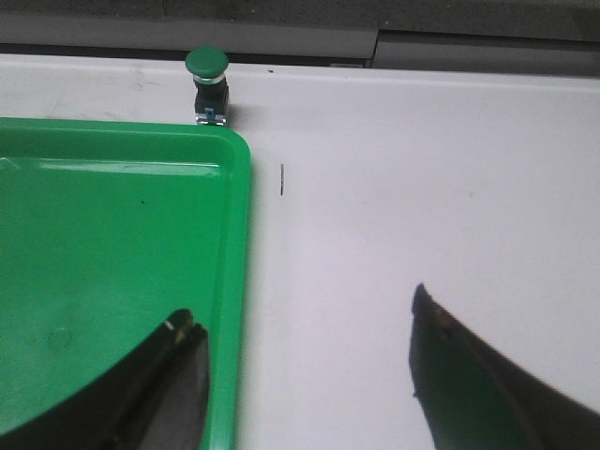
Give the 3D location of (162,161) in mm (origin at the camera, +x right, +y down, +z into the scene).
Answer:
(-127, -49, 436)

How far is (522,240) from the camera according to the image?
1.371 feet

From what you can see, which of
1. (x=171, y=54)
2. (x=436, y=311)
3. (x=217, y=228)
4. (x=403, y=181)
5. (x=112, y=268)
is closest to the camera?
(x=436, y=311)

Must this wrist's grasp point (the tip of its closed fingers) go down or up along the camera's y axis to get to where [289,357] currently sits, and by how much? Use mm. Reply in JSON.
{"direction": "down", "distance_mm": 75}

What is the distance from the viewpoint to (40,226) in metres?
0.390

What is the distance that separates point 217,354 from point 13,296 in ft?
0.555

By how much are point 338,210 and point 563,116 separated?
29.2 centimetres

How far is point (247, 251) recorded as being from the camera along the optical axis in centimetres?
39.1

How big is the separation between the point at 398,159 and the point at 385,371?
0.698 feet

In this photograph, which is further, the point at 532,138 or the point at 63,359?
the point at 532,138

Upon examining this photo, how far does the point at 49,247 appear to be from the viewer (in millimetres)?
380

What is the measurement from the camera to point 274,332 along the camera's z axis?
1.161ft

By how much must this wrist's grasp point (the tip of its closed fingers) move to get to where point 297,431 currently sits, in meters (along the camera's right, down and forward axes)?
(-0.003, 0.116, 0.200)

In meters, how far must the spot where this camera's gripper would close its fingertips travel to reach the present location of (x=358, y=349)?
0.250

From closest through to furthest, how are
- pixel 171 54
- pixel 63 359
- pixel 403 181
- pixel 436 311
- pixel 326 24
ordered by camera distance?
1. pixel 436 311
2. pixel 63 359
3. pixel 403 181
4. pixel 326 24
5. pixel 171 54

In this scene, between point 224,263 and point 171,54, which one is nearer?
point 224,263

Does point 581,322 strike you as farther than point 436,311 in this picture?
Yes

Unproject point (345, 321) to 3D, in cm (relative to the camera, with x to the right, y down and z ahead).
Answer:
(3.8, 8.4, 36.4)

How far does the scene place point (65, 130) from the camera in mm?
414

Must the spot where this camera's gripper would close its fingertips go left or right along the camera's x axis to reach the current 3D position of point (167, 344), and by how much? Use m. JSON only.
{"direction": "left", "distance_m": 0.029}

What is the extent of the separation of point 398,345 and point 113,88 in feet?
1.264

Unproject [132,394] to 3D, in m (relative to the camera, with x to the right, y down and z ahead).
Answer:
(-0.027, 0.029, 0.075)

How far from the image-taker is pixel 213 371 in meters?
0.315

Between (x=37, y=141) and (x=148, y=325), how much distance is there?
205 mm

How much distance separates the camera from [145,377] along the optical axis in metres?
0.080

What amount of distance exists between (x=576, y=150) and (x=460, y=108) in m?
0.124

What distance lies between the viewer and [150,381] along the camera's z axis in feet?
0.263
